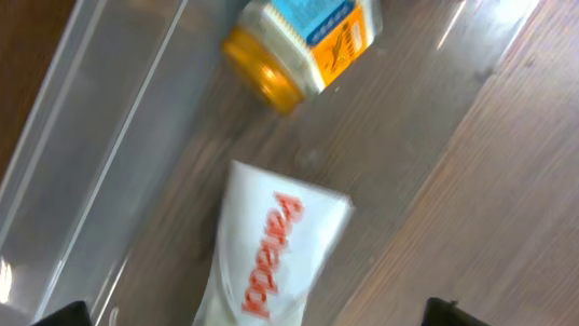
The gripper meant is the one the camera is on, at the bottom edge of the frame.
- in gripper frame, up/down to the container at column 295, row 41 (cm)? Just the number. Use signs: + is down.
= -6.7
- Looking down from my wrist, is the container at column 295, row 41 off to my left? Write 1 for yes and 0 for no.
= 0
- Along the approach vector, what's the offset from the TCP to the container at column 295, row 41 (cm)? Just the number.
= 5.9
